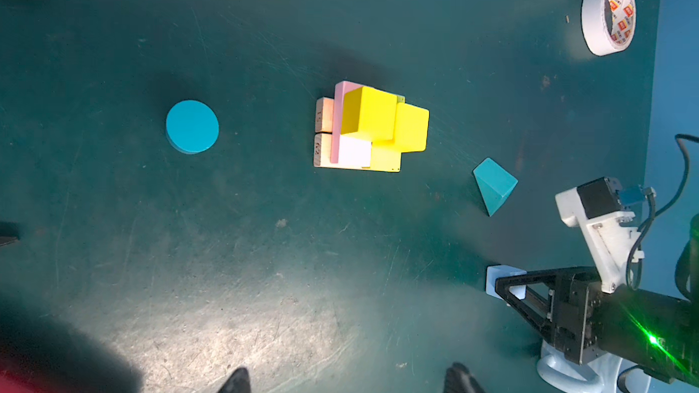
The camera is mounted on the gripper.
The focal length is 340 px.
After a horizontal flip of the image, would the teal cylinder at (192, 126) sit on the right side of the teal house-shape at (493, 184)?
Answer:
Yes
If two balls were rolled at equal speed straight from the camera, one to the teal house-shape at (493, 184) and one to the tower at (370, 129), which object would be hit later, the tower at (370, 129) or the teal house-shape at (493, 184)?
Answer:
The teal house-shape
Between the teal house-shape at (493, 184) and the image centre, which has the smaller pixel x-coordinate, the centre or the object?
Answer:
The centre
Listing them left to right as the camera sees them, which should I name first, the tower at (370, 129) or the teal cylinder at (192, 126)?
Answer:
The teal cylinder
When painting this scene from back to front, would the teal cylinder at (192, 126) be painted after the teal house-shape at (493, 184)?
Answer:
Yes
